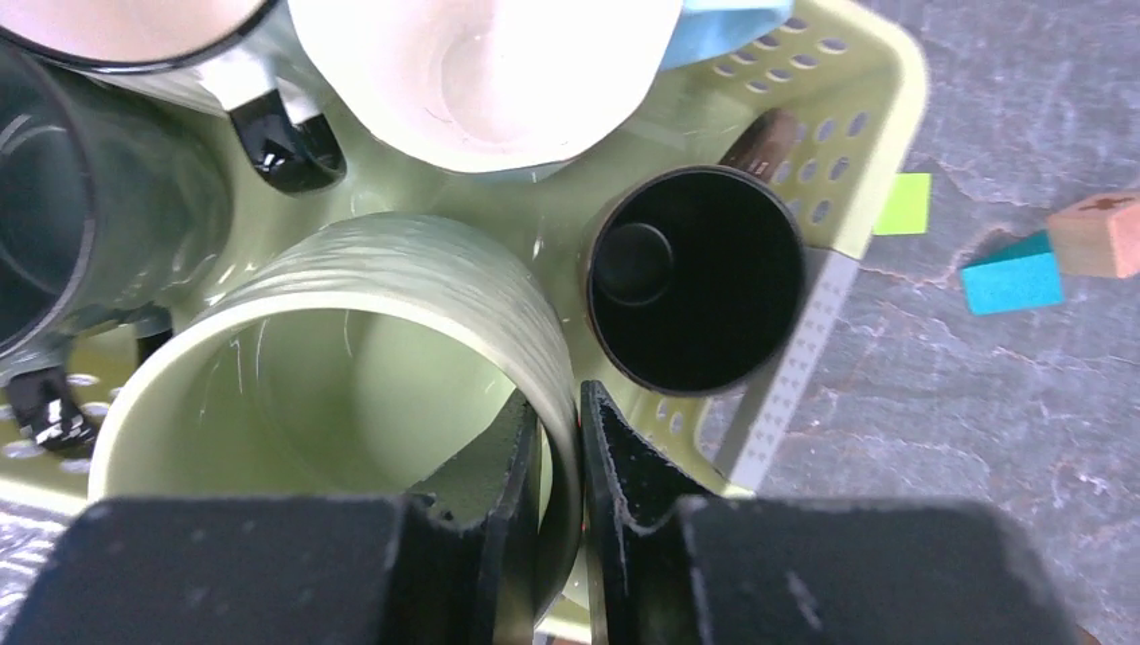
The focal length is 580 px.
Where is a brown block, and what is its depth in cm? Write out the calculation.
Position in the image: (1094, 229)
Edges: (1093, 196), (1093, 276)
Apparent span = 276 − 196 = 80 px
Physical span ≈ 3.8 cm
Depth = focal length × physical span / apparent span = 580 × 3.8 / 80 = 27.6 cm
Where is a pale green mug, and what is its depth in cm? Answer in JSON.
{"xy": [354, 363], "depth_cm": 17.8}
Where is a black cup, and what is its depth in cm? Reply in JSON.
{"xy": [694, 272], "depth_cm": 22.8}
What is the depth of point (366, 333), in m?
0.179
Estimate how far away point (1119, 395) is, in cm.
30.6
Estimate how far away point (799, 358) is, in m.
0.179
